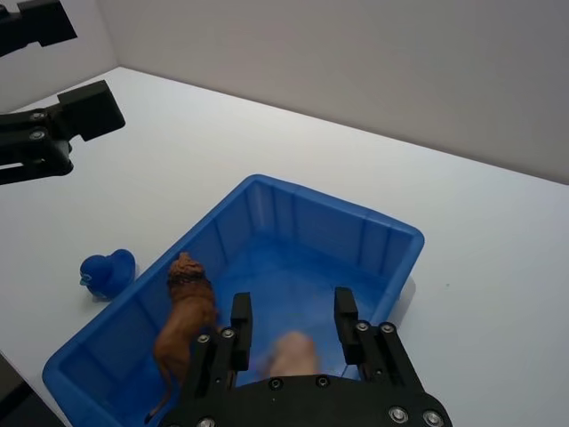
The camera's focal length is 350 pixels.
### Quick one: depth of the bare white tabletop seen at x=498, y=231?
about 14.7 in

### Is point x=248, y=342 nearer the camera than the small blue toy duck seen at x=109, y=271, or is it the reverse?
point x=248, y=342

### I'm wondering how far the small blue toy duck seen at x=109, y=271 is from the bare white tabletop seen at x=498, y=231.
about 15.7 in

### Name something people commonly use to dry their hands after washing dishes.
A kitchen towel.

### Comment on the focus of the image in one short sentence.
The picture is a bit soft, with a blurry pinkish patch between the gripper fingers.

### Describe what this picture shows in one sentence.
Black gripper fingers reach over a blue plastic bin holding a brown toy lion, with a small blue rubber duck beside it on a white table.

